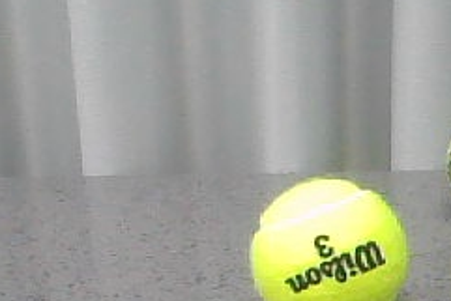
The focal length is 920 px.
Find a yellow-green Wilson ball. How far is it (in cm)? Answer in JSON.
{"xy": [328, 255], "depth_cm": 37.2}
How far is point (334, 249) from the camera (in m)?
0.372
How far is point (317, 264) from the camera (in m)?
0.372
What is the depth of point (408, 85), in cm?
65.8
